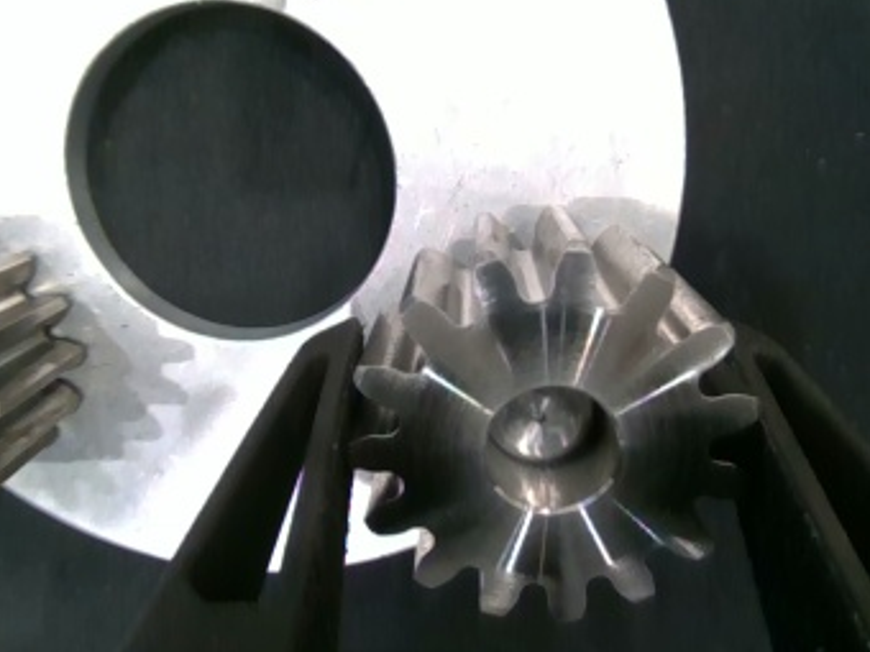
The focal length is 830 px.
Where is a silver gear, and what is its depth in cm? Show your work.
Position in the image: (551, 343)
Endpoints: (481, 596), (617, 232)
Size in pixels = sqrt((617 - 481)^2 + (596 - 232)^2) = 389 px
Actual size: about 5.0 cm
Distance from the camera = focal length * actual size / size in pixels = 830 * 5.0 / 389 = 10.7 cm
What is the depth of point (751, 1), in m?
0.122
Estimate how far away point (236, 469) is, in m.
0.089
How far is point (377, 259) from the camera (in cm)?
13.5
